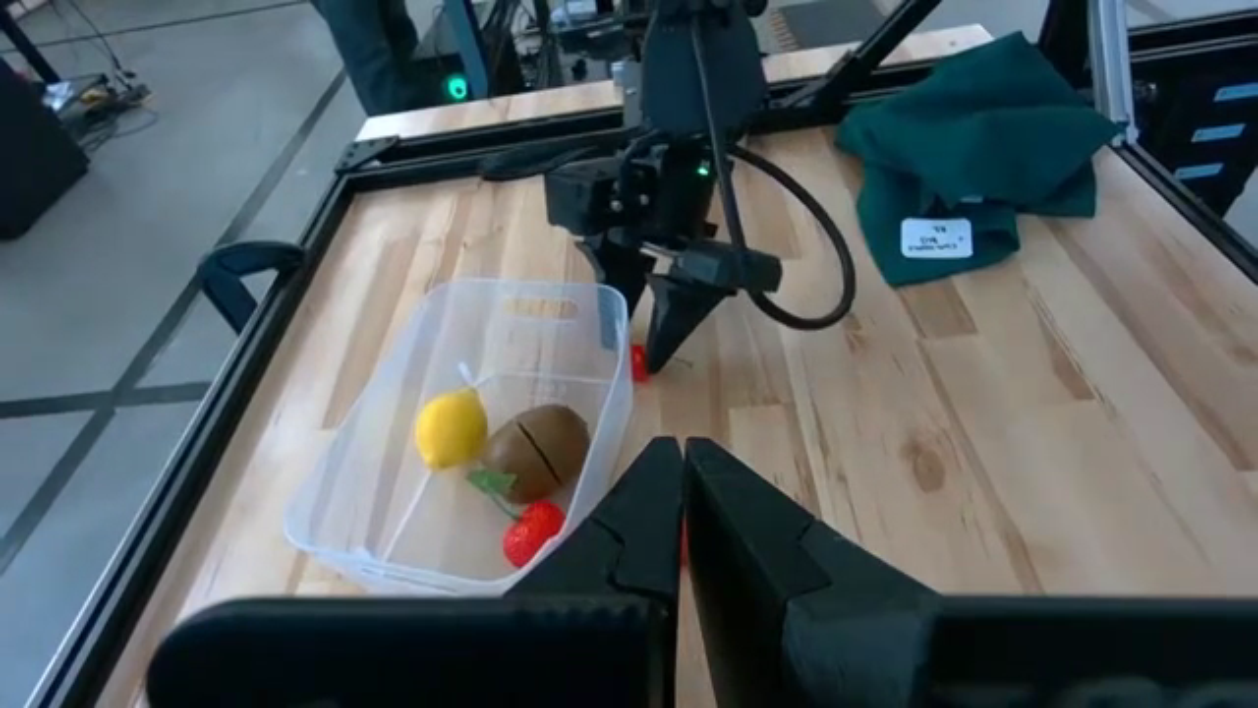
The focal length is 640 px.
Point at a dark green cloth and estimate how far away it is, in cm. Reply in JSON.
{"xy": [975, 146], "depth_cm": 49.8}
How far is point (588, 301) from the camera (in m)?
0.489
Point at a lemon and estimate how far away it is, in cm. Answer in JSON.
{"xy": [453, 423], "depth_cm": 41.7}
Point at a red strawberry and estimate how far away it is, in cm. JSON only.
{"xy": [539, 524], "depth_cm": 37.7}
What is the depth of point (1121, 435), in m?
0.367
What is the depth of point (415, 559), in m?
0.381
